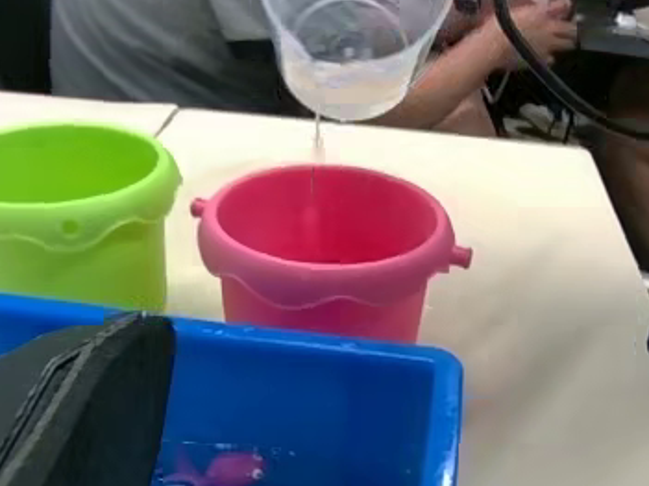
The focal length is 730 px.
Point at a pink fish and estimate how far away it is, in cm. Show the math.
Pixel: (233, 472)
Opposite edges: (171, 473), (261, 477)
Size in pixels = sqrt((261 - 171)^2 + (477 - 473)^2) = 90 px
Actual size ≈ 3.6 cm
Distance from the camera = focal length * actual size / size in pixels = 730 * 3.6 / 90 = 29.2 cm
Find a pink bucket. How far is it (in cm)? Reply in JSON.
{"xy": [335, 250], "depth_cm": 39.3}
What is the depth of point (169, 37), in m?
0.86
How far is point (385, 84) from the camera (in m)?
0.34
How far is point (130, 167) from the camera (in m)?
0.40
